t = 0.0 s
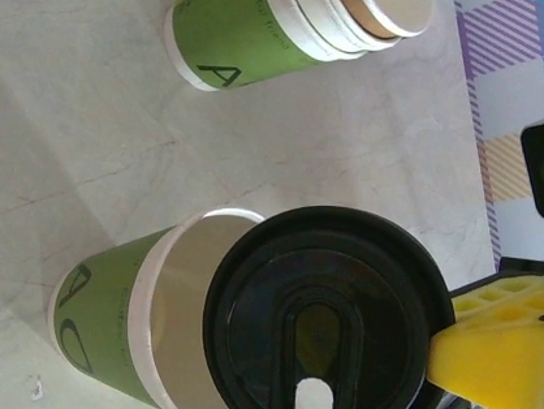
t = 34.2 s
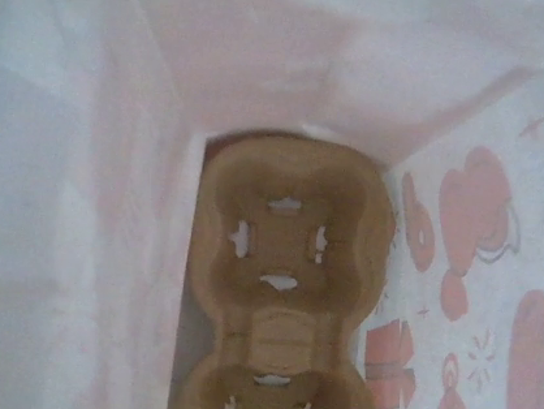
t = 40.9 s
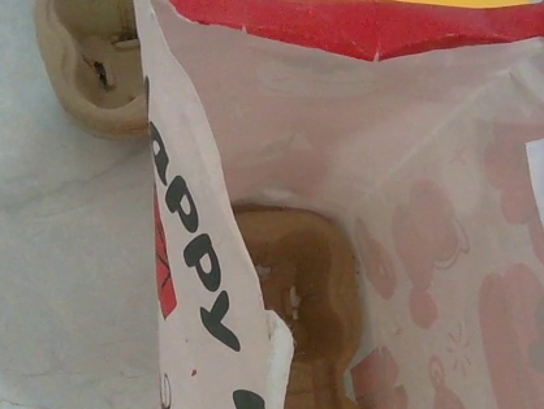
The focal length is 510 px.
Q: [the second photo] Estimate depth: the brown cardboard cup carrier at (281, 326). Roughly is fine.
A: roughly 27 centimeters
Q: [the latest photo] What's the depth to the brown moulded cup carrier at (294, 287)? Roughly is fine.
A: roughly 33 centimeters
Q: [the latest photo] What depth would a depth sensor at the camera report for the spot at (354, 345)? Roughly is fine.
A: roughly 30 centimeters
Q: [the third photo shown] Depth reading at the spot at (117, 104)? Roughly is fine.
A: roughly 33 centimeters
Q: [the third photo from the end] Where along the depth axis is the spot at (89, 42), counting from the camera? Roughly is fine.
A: roughly 29 centimeters
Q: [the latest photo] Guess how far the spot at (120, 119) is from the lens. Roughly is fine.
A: roughly 29 centimeters
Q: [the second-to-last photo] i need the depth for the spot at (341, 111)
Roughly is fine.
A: roughly 22 centimeters
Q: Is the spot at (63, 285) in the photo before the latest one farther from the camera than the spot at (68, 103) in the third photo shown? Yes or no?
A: no
